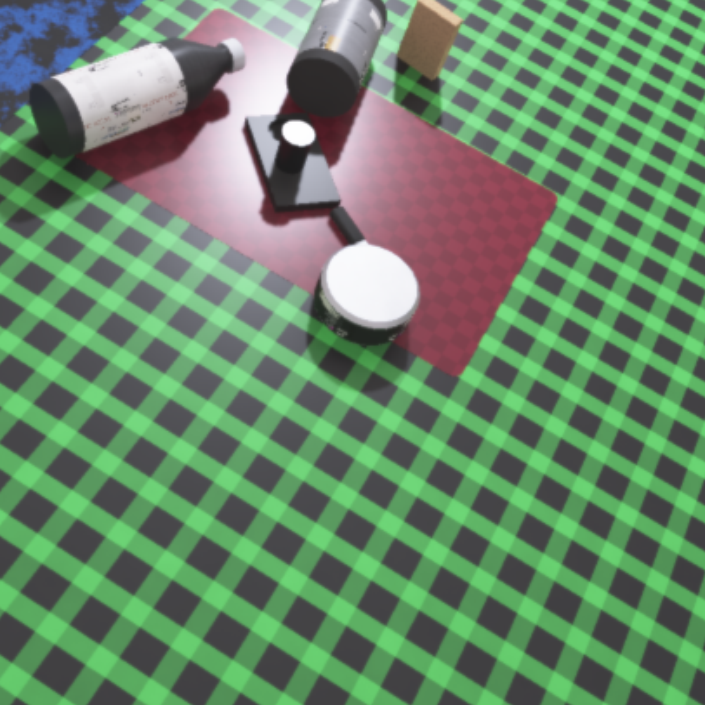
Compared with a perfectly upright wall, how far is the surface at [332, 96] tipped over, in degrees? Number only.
0

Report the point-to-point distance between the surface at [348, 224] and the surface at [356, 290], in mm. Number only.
93

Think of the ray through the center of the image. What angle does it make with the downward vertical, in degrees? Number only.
36

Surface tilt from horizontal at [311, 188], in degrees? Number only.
0

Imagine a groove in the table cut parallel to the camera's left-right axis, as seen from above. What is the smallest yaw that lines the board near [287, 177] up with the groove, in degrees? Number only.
72

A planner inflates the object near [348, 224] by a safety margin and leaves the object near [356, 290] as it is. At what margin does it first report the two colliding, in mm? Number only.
9

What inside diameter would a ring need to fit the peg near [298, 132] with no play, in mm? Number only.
28

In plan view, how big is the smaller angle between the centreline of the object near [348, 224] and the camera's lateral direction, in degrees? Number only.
58

